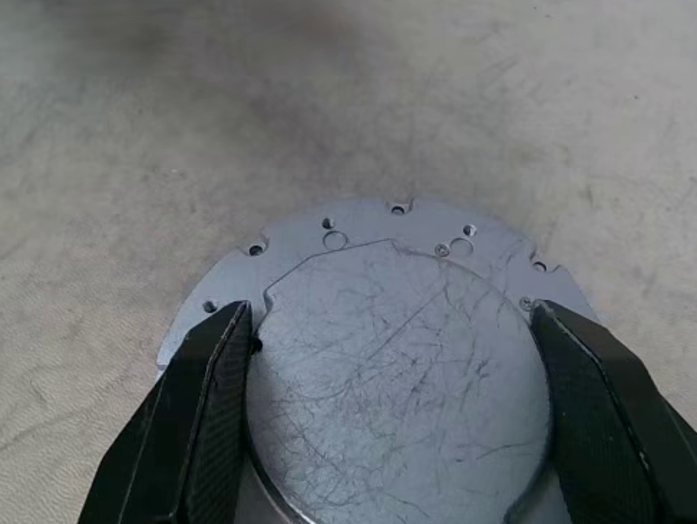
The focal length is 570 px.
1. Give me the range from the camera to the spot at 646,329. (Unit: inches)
The spot at 646,329 sits about 5.3 inches away.
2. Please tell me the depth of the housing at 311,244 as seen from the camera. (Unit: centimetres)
Estimated at 11.5 centimetres.
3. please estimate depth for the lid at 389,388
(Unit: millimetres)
It's 97 millimetres away.
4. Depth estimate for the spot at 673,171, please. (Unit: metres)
0.162 metres.
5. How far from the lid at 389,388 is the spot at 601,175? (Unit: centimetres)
My estimate is 10.2 centimetres.
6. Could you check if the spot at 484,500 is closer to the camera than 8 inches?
yep
